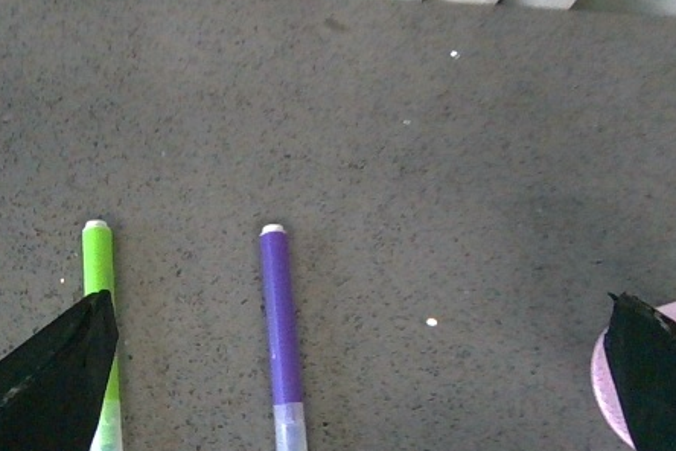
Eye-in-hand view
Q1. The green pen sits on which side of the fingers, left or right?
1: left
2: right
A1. 1

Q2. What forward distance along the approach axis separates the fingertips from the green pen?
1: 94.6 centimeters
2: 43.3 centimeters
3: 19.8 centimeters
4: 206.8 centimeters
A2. 3

